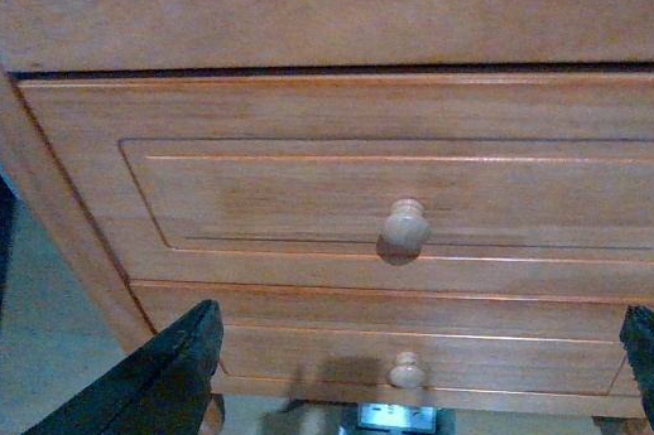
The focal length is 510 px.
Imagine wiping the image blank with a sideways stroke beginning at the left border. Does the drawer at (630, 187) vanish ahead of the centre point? no
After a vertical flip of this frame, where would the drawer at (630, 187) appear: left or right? right
